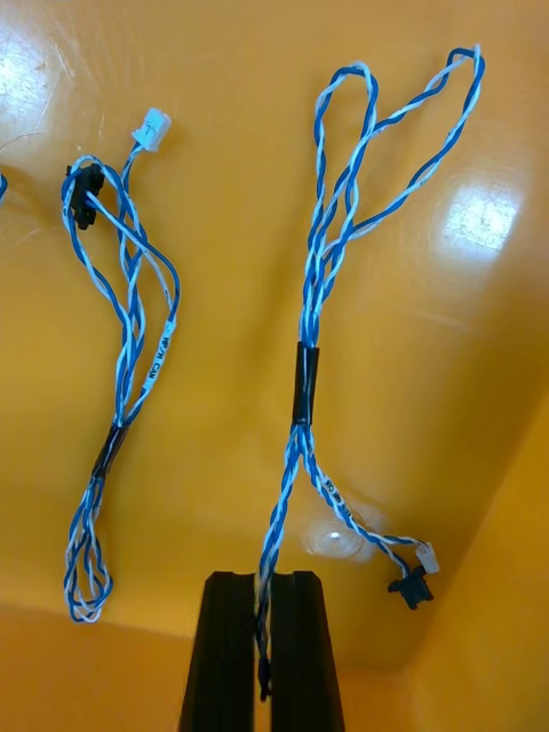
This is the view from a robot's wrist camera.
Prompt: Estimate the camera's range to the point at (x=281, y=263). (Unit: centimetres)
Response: roughly 12.2cm

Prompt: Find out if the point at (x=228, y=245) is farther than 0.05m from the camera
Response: yes

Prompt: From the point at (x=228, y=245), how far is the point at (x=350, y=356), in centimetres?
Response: roughly 4.7cm

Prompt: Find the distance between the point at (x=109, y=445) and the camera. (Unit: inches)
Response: roughly 5.1in

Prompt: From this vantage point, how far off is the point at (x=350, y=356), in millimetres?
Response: roughly 131mm

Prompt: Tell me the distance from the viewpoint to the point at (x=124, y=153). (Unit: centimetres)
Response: roughly 11.1cm

